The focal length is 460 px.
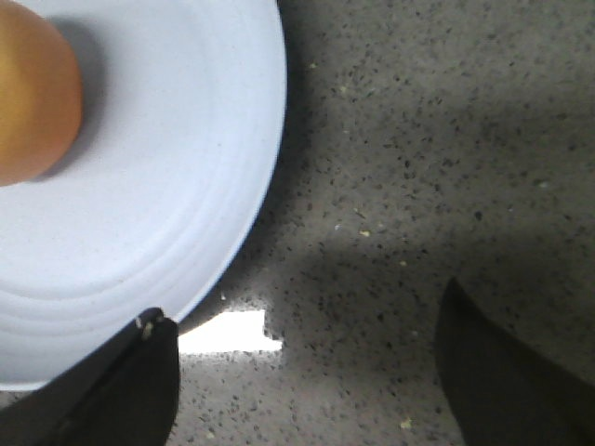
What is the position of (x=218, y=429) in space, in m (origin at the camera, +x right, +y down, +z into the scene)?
(-0.032, 0.092, 0.195)

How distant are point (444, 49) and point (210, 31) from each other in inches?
3.95

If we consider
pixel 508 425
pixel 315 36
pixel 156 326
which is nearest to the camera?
pixel 508 425

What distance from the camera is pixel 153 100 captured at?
8.15 inches

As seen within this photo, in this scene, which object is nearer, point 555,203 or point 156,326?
point 156,326

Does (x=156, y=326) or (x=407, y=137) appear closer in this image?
(x=156, y=326)

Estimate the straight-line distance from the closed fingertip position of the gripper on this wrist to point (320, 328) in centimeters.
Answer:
7.6

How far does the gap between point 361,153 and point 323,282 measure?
57mm

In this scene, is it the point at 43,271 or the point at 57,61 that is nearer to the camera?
the point at 57,61

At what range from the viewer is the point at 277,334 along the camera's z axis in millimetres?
193

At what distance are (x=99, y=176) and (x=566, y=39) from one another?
0.675 feet

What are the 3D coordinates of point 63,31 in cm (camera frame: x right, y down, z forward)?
(-11.0, -8.6, 22.0)

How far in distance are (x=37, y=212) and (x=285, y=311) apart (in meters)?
0.124

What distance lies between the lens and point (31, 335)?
197mm

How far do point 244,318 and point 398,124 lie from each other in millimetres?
105

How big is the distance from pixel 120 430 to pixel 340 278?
4.65 inches

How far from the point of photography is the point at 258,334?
0.194m

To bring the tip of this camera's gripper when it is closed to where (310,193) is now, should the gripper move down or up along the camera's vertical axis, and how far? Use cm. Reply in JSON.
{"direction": "up", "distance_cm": 4.0}

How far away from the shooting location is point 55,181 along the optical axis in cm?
21.3

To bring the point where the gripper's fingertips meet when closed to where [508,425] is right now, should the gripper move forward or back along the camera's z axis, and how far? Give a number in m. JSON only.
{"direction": "back", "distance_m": 0.036}

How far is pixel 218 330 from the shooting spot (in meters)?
0.198

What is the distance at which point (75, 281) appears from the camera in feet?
0.676

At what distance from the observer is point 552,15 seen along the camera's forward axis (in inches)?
7.32

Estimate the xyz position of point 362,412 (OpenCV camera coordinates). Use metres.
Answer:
(0.027, 0.080, 0.184)

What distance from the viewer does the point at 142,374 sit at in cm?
9.4

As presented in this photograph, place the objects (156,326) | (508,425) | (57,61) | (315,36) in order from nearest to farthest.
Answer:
1. (508,425)
2. (156,326)
3. (57,61)
4. (315,36)

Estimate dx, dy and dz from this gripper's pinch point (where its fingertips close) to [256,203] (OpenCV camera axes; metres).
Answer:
(-0.017, -0.035, 0.054)
